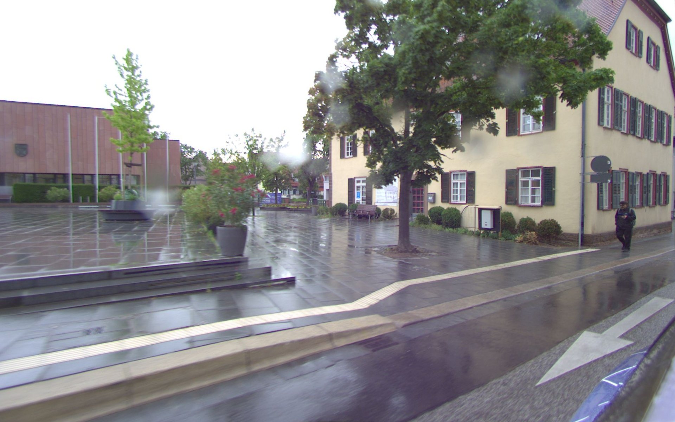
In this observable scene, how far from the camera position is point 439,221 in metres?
17.4

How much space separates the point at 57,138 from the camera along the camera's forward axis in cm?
3532

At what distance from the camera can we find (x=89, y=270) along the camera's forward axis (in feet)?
17.7

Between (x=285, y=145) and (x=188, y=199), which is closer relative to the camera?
(x=188, y=199)

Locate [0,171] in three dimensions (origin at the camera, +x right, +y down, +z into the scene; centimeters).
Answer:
(-3220, -330, 3375)

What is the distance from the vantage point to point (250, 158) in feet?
84.5

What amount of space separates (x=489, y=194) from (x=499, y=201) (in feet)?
3.82

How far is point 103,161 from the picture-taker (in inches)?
1454

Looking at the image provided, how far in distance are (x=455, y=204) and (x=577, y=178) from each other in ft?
18.1

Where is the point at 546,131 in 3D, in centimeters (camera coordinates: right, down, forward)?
(858, -292, 1404)

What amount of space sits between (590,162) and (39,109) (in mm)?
45020

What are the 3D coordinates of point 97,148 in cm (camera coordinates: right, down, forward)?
(-2473, -589, 3666)

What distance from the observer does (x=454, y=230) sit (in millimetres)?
15791

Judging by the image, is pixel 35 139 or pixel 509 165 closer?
pixel 509 165

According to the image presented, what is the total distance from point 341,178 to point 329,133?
598 inches

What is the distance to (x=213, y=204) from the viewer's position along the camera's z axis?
6.88 meters

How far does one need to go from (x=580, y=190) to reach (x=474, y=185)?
4344 mm

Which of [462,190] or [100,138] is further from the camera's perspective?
[100,138]

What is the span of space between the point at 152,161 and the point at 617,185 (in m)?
42.4

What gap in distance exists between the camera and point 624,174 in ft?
48.3

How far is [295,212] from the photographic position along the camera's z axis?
113 feet

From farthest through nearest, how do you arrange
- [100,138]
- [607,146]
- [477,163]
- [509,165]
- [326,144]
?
[100,138]
[326,144]
[477,163]
[509,165]
[607,146]

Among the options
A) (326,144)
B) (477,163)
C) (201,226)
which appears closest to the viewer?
(201,226)
